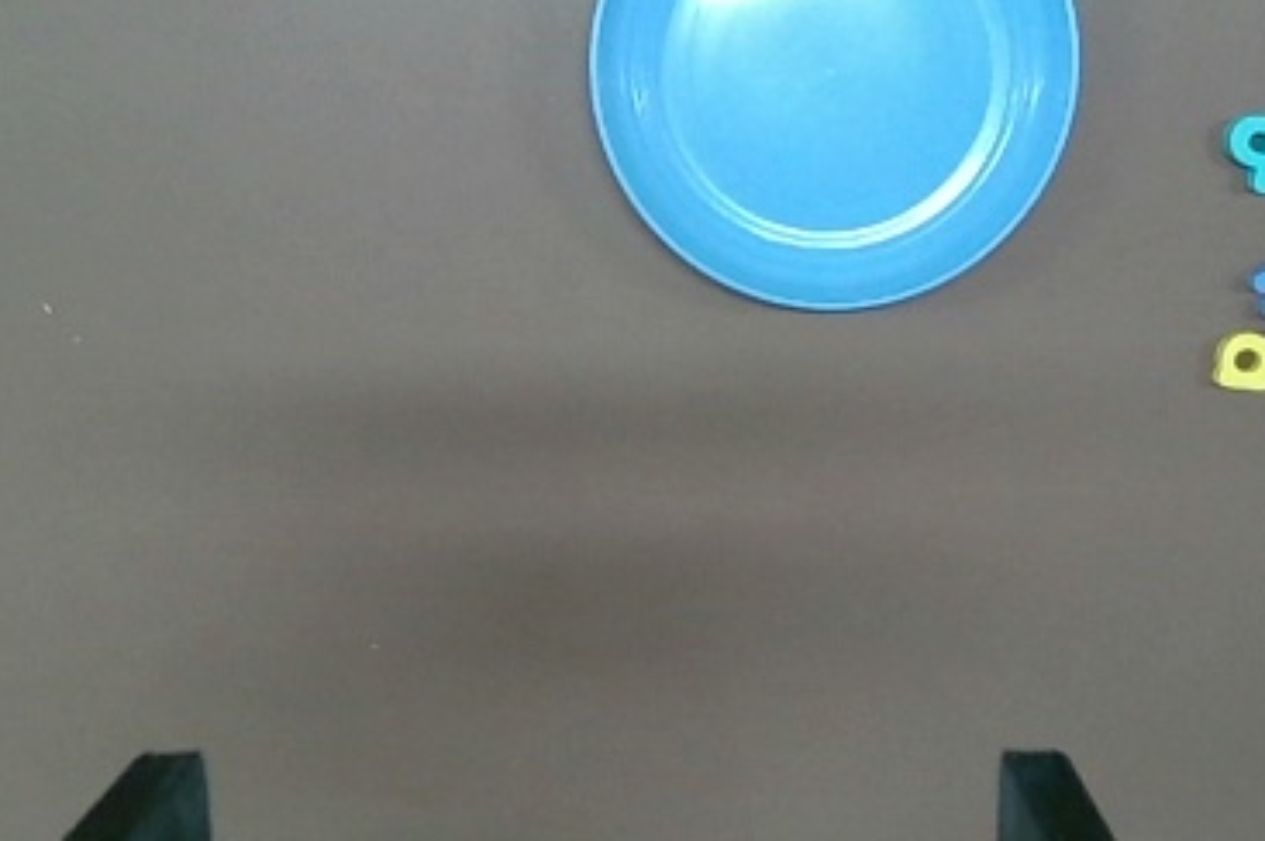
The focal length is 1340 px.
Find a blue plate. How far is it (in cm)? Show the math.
Position in the image: (832, 36)
Opposite edges: (591, 63), (1077, 63)
Size in the image = 1077 - 591 = 486 px
Actual size ≈ 19.7 cm
Distance from the camera = focal length × actual size / size in the image = 1340 × 19.7 / 486 = 54.3 cm
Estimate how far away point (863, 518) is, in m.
0.59
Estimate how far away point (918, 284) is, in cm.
55.4
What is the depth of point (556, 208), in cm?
56.5
